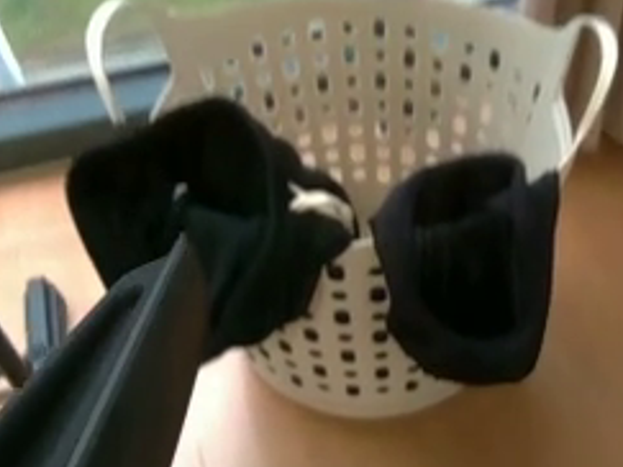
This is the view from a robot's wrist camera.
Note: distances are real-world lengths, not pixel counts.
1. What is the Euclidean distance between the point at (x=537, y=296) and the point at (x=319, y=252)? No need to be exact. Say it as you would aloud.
Eighteen centimetres
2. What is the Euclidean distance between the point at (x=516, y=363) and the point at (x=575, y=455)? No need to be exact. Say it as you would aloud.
Twenty-five centimetres
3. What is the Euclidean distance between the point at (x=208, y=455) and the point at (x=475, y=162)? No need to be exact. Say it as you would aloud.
Forty-three centimetres
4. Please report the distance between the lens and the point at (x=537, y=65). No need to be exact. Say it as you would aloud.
Eighty-five centimetres
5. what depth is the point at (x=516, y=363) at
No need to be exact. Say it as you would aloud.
Sixty-eight centimetres
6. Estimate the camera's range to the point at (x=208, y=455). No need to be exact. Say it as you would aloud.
Ninety centimetres
